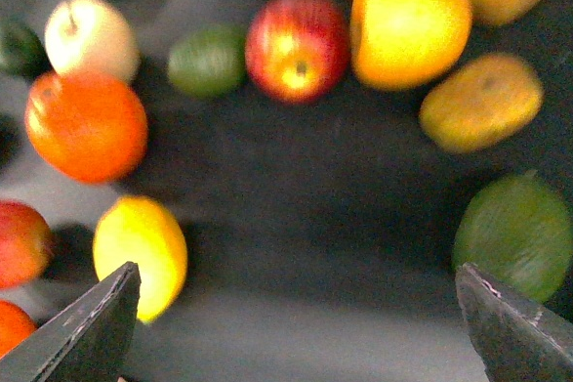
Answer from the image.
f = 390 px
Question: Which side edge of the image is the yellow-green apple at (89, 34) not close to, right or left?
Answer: Right

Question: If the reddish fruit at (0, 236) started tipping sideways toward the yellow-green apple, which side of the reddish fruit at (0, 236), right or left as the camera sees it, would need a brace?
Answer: Right

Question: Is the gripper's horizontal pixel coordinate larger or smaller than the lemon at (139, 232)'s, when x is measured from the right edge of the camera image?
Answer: Smaller

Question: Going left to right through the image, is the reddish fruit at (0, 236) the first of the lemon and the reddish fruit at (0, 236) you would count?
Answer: Yes

